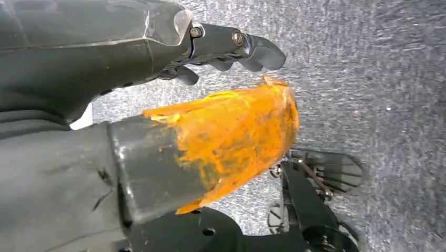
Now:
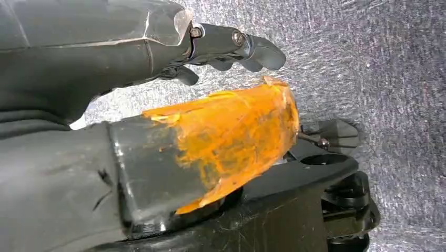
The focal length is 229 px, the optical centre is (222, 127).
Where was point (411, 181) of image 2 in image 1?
[403, 231]
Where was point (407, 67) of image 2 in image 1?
[429, 121]
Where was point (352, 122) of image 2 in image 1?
[359, 160]
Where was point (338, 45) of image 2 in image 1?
[362, 81]
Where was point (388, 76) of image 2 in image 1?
[407, 125]
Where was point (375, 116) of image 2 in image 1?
[383, 161]
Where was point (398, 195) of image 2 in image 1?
[388, 240]
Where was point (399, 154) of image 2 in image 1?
[399, 203]
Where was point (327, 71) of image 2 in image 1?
[345, 104]
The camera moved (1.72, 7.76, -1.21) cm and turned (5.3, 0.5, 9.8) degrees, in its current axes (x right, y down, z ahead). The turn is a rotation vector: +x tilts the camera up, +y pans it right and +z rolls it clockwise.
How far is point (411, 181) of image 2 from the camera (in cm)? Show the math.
Match in image 1: (403, 231)
Lens distortion: small
Without the rotation = (403, 231) rotated by (-5.3, -0.5, -9.8) degrees = (424, 223)
Disparity in y = 223 - 181 = 42 px
Pixels from centre = 223 - 127 = 96 px
Depth = (focal length * move down - pixels from centre * move ahead) / disparity = (229 * 7.76 - 96 * (-1.21)) / 42 = (1777.04 - (-116.16)) / 42 = 1893.2 / 42 = 45.1 cm
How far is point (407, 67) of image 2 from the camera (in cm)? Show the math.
Match in image 1: (429, 121)
Lens distortion: small
Without the rotation = (429, 121) rotated by (-5.3, -0.5, -9.8) degrees = (422, 107)
Disparity in y = 107 - 67 = 40 px
Pixels from centre = 107 - 127 = -20 px
Depth = (focal length * move down - pixels from centre * move ahead) / disparity = (229 * 7.76 - (-20) * (-1.21)) / 40 = (1777.04 - 24.2) / 40 = 1752.84 / 40 = 43.8 cm
